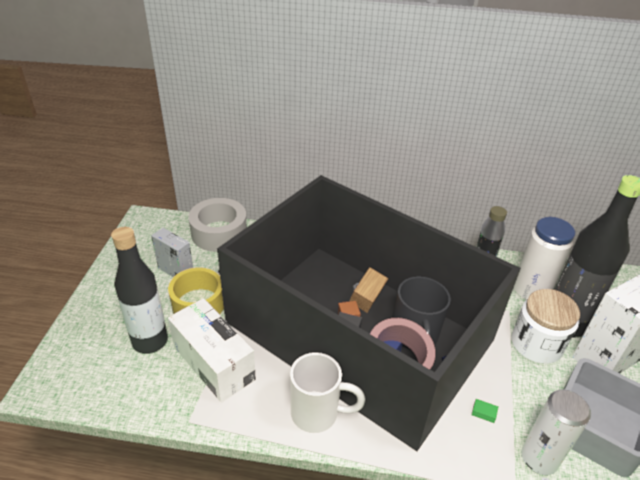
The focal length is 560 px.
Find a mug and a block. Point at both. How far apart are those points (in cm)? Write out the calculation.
Mug: pixel (422, 300), depth: about 96.3 cm
Block: pixel (368, 289), depth: about 96.6 cm
Offset in the image plane: about 9.4 cm
Depth offset = 96.6 - 96.3 = 0.3 cm
Total distance = sqrt(offset in the image plane^2 + depth offset^2) = sqrt(9.4^2 + 0.3^2) = 9.4 cm
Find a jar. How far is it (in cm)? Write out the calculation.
Pixel: (545, 326)
Edge pixels: (528, 358), (561, 293)
Apparent span = sqrt((561 - 528)^2 + (358 - 293)^2) = 73 px
True span: about 11.9 cm
Depth = focal length * true span / apparent span = 560 * 11.9 / 73 = 91.3 cm
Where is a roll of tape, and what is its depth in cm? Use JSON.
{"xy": [213, 215], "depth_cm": 115.9}
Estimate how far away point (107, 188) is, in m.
2.676
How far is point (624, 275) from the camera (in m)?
1.091
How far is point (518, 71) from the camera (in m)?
1.150
